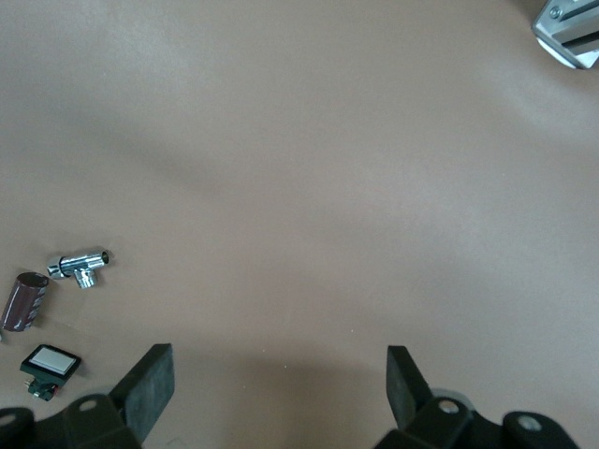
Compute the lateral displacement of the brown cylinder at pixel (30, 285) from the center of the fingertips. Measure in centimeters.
It's 28.5 cm left.
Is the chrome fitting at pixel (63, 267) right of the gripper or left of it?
Going by the photo, left.
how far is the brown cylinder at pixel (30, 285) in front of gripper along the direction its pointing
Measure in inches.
Approx. 8.8 in.
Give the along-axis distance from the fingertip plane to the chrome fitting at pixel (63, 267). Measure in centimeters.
Still 22.7 cm.
